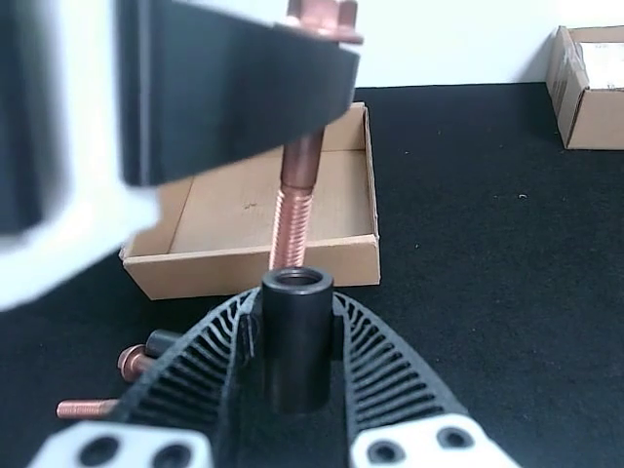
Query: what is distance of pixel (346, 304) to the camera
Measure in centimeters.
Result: 12.6
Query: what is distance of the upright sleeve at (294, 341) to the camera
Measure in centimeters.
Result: 11.5
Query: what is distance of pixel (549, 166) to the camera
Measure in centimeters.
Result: 33.7
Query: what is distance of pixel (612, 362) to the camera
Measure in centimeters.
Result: 22.9
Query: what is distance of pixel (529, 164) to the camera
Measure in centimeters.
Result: 34.3
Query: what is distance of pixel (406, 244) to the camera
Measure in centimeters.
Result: 31.2
